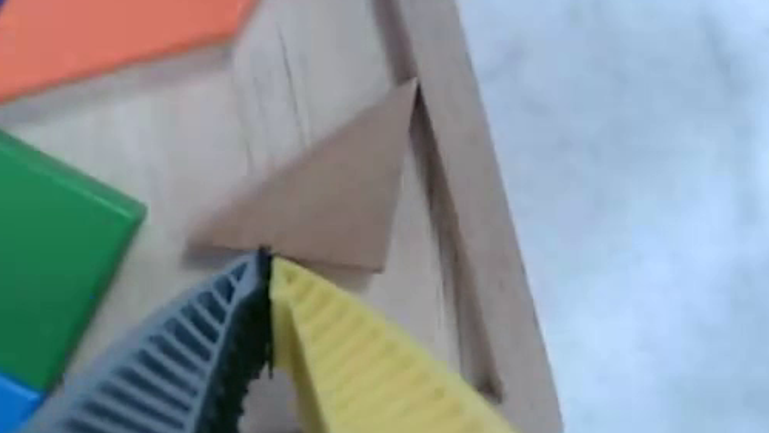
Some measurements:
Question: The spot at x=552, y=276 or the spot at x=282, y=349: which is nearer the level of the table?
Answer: spot at x=552, y=276

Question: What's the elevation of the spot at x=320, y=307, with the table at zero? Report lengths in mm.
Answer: 24

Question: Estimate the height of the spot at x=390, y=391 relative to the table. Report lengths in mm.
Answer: 44

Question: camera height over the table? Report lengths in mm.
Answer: 131

